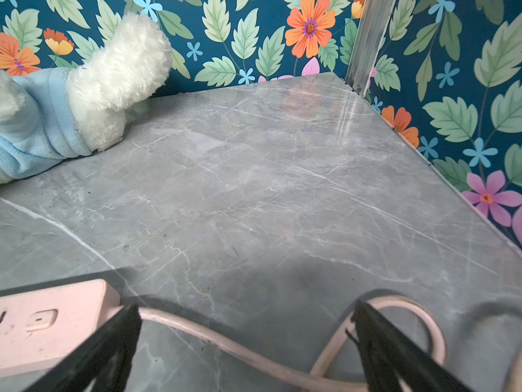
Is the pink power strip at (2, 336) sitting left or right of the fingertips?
Left.
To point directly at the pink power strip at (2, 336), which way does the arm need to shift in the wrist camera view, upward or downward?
Down.
